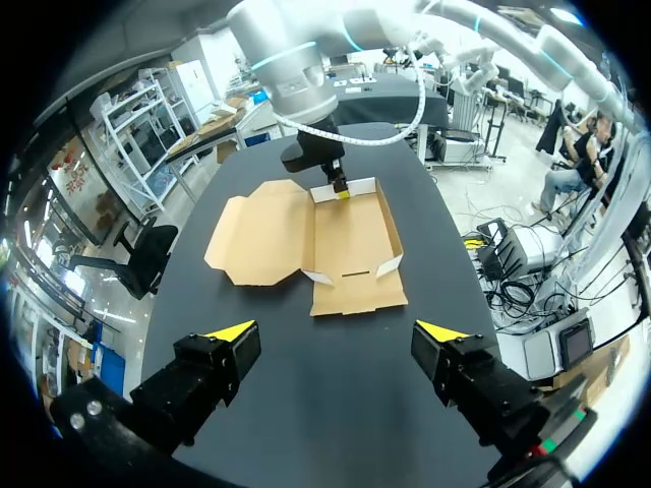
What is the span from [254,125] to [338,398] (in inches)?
153.62

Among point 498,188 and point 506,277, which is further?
point 498,188

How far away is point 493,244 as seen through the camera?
104.2cm

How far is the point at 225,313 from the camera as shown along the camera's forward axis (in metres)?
0.345

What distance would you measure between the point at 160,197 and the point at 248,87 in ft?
9.023

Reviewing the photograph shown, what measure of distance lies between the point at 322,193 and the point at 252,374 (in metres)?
0.376

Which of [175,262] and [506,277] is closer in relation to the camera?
[175,262]

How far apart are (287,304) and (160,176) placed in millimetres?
3043

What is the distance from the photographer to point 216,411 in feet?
0.777

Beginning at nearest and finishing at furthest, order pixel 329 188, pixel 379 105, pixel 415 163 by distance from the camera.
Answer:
1. pixel 329 188
2. pixel 415 163
3. pixel 379 105

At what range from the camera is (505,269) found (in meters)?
0.902

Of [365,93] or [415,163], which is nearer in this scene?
[415,163]

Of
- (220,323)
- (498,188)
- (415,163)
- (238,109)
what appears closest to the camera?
(220,323)

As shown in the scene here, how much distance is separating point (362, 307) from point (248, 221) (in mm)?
253

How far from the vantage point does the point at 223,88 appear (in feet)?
9.485

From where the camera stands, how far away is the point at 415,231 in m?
0.381

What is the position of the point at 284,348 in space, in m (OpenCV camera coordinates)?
(-0.076, 0.147, 0.295)

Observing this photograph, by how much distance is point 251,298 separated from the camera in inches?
14.01

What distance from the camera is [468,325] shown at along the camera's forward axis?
0.262 meters

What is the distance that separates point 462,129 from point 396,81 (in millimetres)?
744

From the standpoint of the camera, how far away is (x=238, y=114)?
118.9 cm

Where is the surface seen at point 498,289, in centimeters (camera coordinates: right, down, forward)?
(86.5, 20.0, 86.9)

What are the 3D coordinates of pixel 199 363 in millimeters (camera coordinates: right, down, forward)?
(-51, 43, 61)
